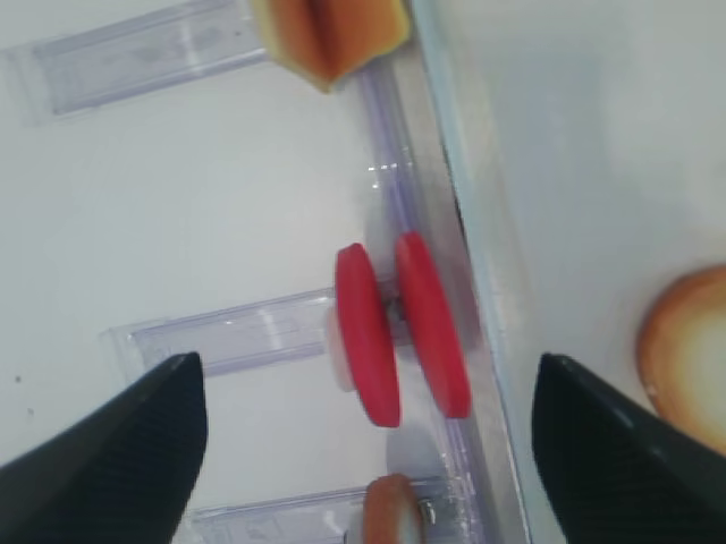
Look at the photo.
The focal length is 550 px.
[request] checking depth order, the spot at (73, 181) or the spot at (539, 20) nearer the camera?
1) the spot at (539, 20) 2) the spot at (73, 181)
[reply] 1
[request] How far into the scene is the spot at (115, 53), counting from the camera?
1) 0.153 m 2) 0.504 m 3) 0.278 m 4) 0.912 m
[reply] 3
[request] need distance the spot at (689, 394) to the spot at (55, 76)
1) 0.165 m 2) 0.346 m
[reply] 2
[request] Does the spot at (55, 76) sit beyond the 0.1 m mark from the camera?
1) No 2) Yes
[reply] 2
[request] Depth estimate for the spot at (590, 314), please.
1) 0.140 m 2) 0.275 m
[reply] 2
[request] For this image, determine the depth of the spot at (599, 88).
1) 0.123 m 2) 0.255 m 3) 1.094 m 4) 0.528 m
[reply] 2
[request] What is the distance between the camera and the spot at (689, 394)?
1) 0.462 m 2) 0.263 m 3) 0.812 m
[reply] 2
